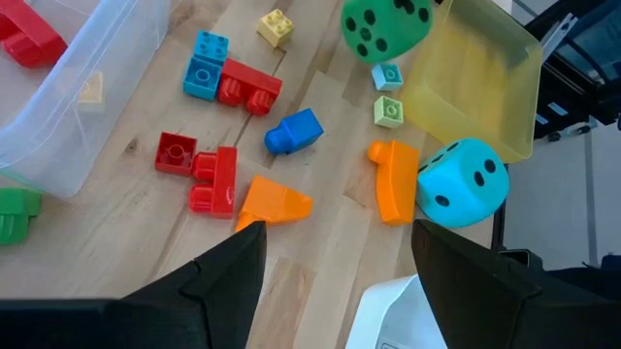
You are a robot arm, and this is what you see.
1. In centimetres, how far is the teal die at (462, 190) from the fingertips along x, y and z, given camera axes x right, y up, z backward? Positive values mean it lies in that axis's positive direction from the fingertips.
(15.2, 0.5, -23.0)
